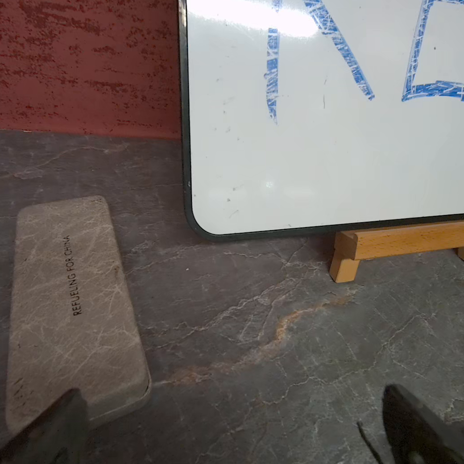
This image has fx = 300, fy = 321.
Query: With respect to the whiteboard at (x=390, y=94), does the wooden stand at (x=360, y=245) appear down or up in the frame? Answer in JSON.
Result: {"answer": "down"}
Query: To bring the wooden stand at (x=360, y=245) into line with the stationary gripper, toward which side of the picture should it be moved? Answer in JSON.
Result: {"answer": "left"}
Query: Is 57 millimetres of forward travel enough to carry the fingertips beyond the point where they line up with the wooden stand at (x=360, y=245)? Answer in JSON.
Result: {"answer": false}
